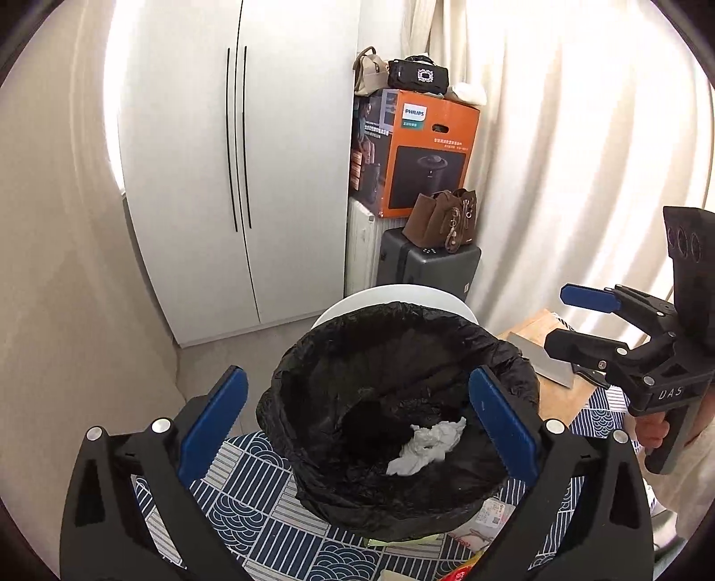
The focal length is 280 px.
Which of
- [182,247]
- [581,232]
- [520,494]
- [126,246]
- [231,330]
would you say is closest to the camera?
[520,494]

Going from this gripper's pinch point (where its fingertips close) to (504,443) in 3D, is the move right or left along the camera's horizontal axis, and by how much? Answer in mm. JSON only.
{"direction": "right", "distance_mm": 51}

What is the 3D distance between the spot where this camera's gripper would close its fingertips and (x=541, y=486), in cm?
10.0

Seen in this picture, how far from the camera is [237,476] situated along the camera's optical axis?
0.949ft

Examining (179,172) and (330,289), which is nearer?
(179,172)

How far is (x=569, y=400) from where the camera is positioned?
38.4 cm

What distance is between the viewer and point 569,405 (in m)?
0.38

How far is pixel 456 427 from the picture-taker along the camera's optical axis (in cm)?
30.7

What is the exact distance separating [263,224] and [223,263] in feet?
0.86

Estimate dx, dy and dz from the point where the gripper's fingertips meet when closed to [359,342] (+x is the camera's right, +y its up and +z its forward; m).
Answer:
(0.004, -0.030, 0.214)

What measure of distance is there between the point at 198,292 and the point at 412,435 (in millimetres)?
1218

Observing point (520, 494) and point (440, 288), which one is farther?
point (440, 288)

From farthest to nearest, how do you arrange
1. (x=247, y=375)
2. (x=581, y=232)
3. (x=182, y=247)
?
(x=247, y=375) > (x=182, y=247) > (x=581, y=232)

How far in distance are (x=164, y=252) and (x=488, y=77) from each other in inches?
63.30

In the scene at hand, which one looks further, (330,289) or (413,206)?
(330,289)

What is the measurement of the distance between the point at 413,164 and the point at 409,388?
0.90 meters

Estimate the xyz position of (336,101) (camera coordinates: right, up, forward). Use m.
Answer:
(-0.086, 0.792, 0.954)

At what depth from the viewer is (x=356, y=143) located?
1121 mm

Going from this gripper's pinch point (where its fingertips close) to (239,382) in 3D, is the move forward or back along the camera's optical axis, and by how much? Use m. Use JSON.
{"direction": "back", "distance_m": 0.031}

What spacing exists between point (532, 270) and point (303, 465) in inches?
43.00

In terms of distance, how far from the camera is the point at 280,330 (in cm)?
151.4

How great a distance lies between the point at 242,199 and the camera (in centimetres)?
104.4

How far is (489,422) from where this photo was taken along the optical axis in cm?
8.8

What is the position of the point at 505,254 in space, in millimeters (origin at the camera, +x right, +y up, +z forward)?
(640, 159, 1059)

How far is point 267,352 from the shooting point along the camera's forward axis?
54.14 inches

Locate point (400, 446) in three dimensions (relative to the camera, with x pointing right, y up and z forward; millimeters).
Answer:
(55, -195, 303)

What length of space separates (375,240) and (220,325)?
0.92 m
